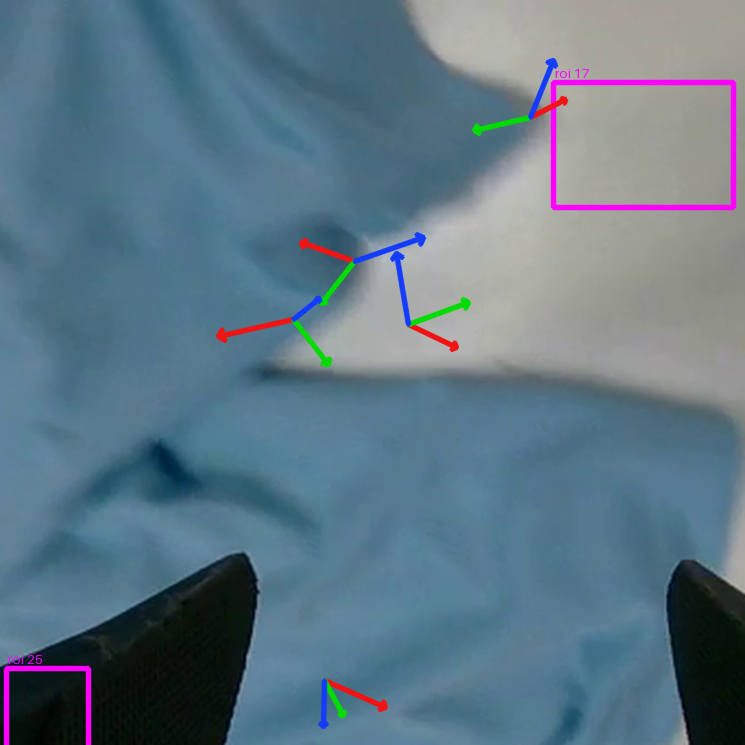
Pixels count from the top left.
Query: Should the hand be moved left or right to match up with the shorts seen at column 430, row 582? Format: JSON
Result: {"value": "left"}
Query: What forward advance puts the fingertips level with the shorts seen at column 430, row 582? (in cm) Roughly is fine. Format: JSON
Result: {"value_cm": 7}
